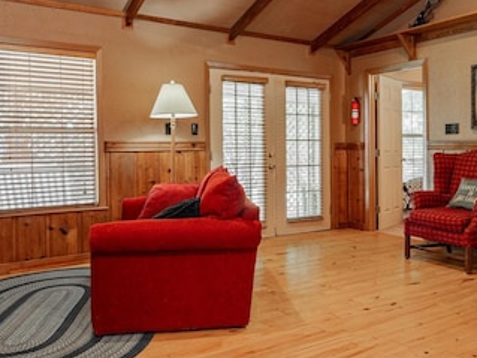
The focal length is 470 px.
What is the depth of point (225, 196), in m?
2.89
